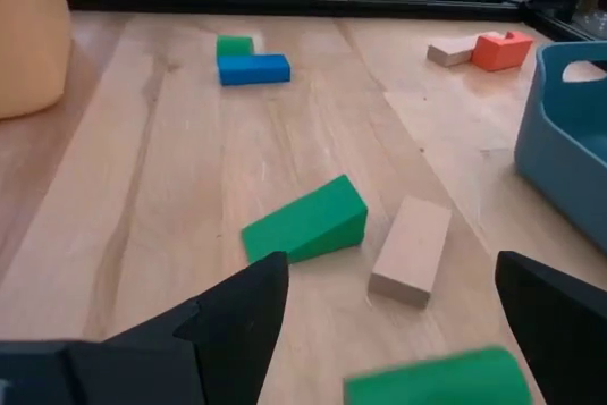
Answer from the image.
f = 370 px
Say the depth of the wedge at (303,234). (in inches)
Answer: roughly 7.2 in
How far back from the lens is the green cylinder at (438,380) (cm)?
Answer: roughly 12.5 cm
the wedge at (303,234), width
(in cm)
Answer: roughly 3.2 cm
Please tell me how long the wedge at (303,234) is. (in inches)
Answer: roughly 2.5 in
